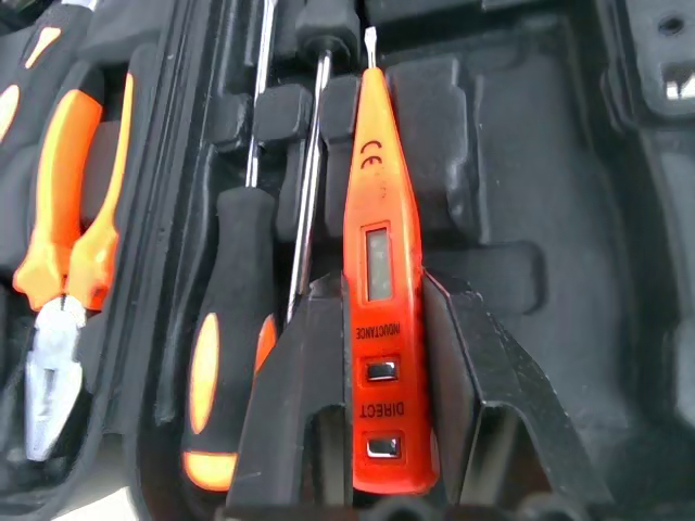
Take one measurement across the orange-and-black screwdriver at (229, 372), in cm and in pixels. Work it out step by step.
Actual size ≈ 8.0 cm
Opposite edges: (210, 491), (260, 189)
Size in the image = √((260 − 210)² + (491 − 189)²) = 306 px
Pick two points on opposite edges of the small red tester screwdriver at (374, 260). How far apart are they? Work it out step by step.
Actual size ≈ 1.8 cm
Opposite edges: (345, 262), (422, 259)
Size in the image = √((422 − 345)² + (262 − 259)²) = 77 px
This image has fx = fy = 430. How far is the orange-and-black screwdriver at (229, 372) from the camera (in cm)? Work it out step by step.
Distance = focal length × actual size / size in the image = 430 × 8.0 / 306 = 11.2 cm
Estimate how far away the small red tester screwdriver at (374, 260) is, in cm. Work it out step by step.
Distance = focal length × actual size / size in the image = 430 × 1.8 / 77 = 10.1 cm
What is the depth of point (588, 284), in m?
0.10
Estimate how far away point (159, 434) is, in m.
0.11
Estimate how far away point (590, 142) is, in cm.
11.1
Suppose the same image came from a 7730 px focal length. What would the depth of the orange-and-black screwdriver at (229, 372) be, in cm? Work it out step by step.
Distance = focal length × actual size / size in the image = 7730 × 8.0 / 306 = 202.1 cm
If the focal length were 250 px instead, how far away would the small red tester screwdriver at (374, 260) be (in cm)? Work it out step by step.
Distance = focal length × actual size / size in the image = 250 × 1.8 / 77 = 5.8 cm
